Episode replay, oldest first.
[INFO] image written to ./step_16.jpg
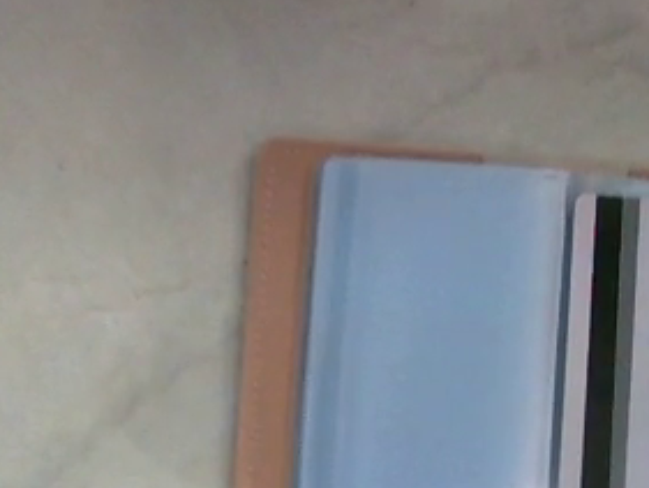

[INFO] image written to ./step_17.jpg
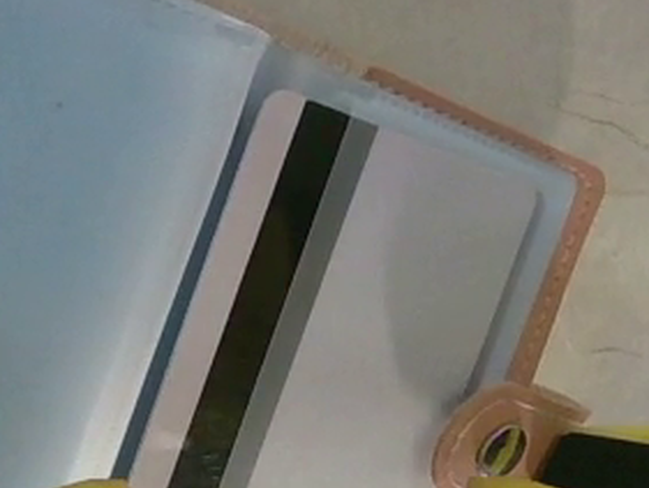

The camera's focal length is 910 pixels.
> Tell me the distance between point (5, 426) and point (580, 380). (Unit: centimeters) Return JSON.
{"estimate_cm": 12.3}
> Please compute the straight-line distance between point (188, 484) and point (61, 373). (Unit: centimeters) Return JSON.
{"estimate_cm": 2.8}
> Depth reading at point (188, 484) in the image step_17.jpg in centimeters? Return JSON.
{"estimate_cm": 12.1}
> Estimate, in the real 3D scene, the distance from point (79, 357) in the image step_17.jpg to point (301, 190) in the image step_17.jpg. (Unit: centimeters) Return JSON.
{"estimate_cm": 3.5}
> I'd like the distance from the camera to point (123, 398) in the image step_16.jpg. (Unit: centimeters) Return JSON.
{"estimate_cm": 22.3}
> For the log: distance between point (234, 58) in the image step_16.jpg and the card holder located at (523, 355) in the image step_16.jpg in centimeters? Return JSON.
{"estimate_cm": 10.3}
